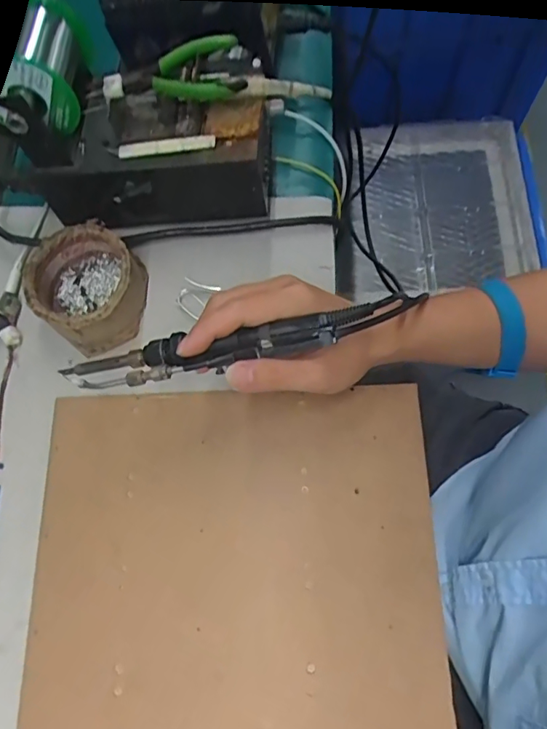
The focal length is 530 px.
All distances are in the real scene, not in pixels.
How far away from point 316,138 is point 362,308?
22.3 cm

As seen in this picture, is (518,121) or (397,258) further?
(518,121)

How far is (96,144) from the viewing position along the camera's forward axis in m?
0.40

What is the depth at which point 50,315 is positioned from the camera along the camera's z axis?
39.1 cm

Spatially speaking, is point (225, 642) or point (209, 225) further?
point (209, 225)

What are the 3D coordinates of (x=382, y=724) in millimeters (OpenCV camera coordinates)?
(69, 227, 332)

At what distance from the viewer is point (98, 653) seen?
14.00 inches

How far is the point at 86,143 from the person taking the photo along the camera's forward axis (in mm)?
406

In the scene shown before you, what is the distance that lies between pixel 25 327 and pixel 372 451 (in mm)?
295

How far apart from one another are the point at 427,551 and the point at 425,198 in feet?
2.66

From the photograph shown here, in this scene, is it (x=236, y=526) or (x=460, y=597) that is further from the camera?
(x=460, y=597)

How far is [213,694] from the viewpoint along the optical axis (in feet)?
1.13

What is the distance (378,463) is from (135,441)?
182 millimetres

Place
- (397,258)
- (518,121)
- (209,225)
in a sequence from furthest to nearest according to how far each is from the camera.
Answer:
(518,121)
(397,258)
(209,225)

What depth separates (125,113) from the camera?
15.75 inches

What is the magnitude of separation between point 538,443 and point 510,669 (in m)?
0.17

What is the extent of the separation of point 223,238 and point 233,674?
0.32 m

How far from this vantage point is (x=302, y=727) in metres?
0.34

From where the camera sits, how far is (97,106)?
1.374ft

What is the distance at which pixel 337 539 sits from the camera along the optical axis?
0.37 metres

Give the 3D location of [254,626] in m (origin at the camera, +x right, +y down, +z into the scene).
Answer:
(-0.013, 0.177, 0.357)

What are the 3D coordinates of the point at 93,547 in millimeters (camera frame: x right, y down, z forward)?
(-129, 131, 377)

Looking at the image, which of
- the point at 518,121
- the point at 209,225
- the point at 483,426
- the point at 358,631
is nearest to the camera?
the point at 358,631
